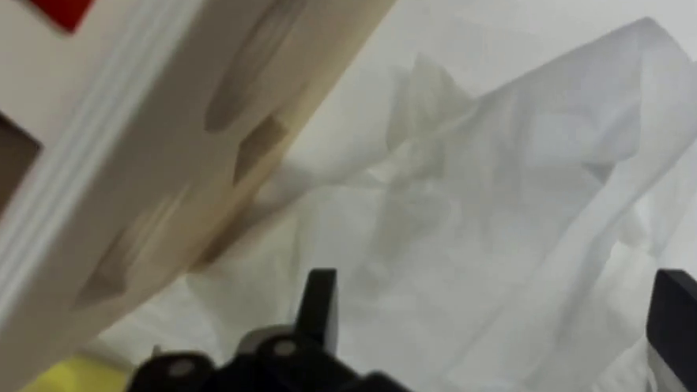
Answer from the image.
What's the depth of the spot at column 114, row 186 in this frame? Its depth is about 10.5 centimeters.
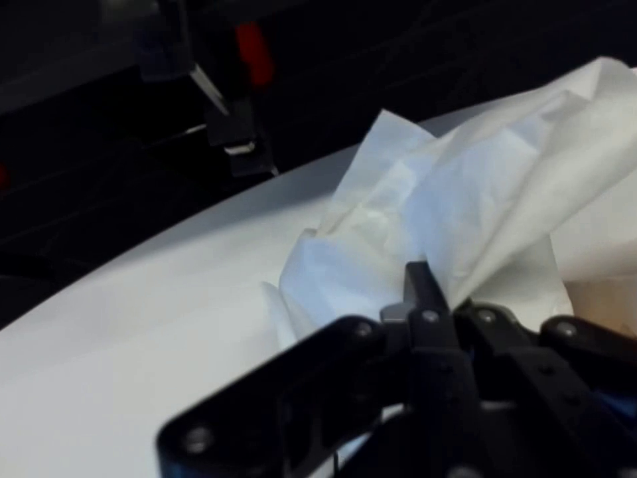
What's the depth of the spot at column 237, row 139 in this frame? Its depth is about 21.4 centimeters.
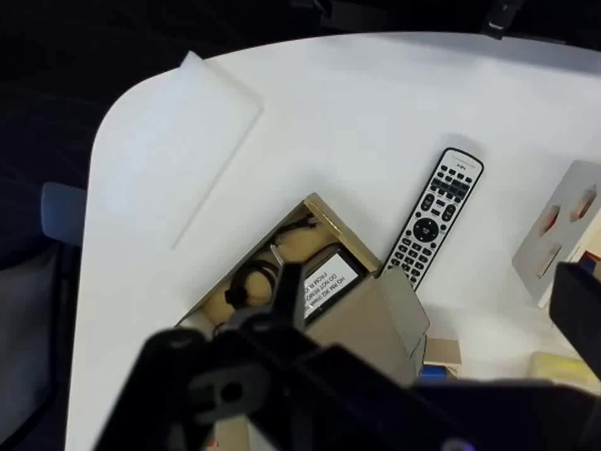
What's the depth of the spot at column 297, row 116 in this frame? Its depth is about 57.0 centimeters.
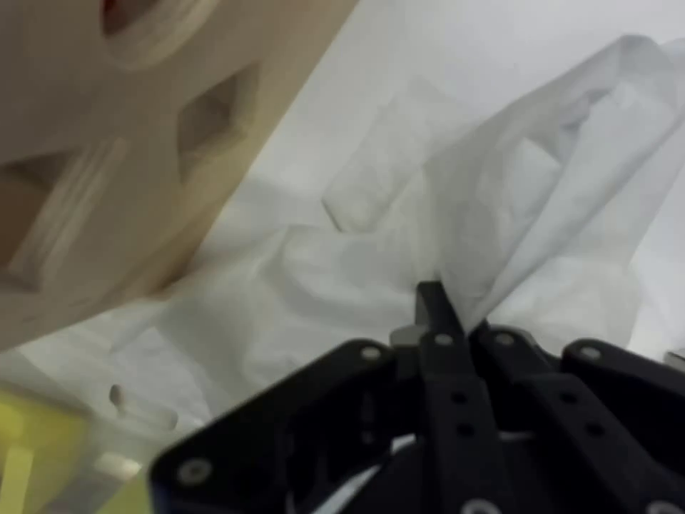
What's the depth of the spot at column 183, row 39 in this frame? Its depth is about 10.4 centimeters.
